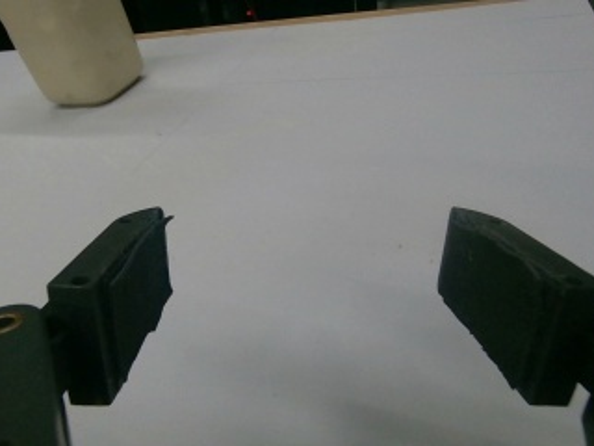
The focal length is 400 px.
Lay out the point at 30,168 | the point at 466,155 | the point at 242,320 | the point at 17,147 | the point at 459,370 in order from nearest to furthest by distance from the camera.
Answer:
the point at 459,370 → the point at 242,320 → the point at 466,155 → the point at 30,168 → the point at 17,147

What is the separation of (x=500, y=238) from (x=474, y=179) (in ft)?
0.411

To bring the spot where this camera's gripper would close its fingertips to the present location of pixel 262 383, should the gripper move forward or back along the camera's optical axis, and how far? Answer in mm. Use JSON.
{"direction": "forward", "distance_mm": 22}

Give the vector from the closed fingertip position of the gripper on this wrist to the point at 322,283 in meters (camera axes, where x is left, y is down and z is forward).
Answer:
(-0.008, 0.018, 0.051)

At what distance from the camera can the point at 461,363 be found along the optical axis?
0.131m

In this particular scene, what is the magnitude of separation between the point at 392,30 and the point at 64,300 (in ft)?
1.263

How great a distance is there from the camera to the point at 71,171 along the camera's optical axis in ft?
0.888

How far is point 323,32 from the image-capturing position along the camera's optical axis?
0.407 m

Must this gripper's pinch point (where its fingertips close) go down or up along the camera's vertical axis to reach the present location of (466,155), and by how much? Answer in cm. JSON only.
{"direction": "up", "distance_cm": 4.1}

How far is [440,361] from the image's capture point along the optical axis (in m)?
0.133

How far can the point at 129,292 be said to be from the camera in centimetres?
7.4

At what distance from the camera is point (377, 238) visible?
0.178 metres

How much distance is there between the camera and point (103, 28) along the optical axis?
33.4 centimetres

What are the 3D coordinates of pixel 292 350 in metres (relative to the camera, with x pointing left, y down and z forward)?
(0.002, 0.045, 0.143)

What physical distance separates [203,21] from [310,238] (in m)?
1.936

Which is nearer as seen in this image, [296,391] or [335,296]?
[296,391]

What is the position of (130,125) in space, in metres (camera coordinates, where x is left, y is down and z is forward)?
(0.132, -0.077, 0.311)

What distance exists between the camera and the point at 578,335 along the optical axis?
0.070 meters

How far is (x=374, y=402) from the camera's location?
0.413 ft

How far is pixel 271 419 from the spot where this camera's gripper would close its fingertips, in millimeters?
57

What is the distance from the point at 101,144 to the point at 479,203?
0.850 feet

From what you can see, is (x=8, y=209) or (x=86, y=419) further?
(x=8, y=209)

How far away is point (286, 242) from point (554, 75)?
21.0 cm

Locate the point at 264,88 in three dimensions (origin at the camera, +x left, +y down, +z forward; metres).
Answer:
(0.026, -0.108, 0.324)

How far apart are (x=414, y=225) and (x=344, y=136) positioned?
3.46 inches

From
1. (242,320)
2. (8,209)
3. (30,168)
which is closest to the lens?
(242,320)

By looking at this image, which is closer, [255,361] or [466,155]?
[255,361]
